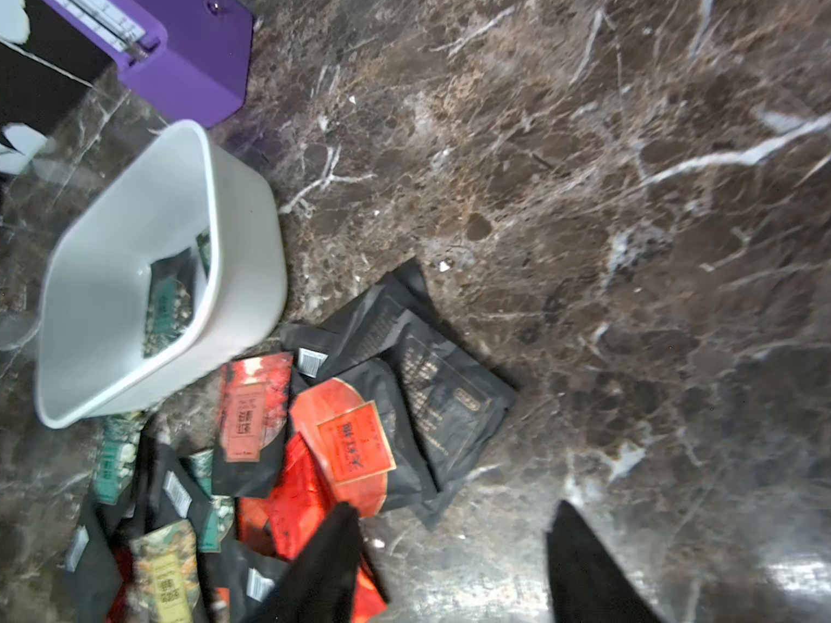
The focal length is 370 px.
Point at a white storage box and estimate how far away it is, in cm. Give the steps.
Location: (187, 189)
Opposite edges: (37, 412), (265, 182)
Apparent size = √((265 - 37)² + (412 - 182)²) = 324 px
Actual size ≈ 24.8 cm
Distance = focal length · actual size / apparent size = 370 · 24.8 / 324 = 28.3 cm
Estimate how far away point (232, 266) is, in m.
0.231
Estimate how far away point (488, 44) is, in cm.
23.3
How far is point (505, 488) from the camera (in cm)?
18.7
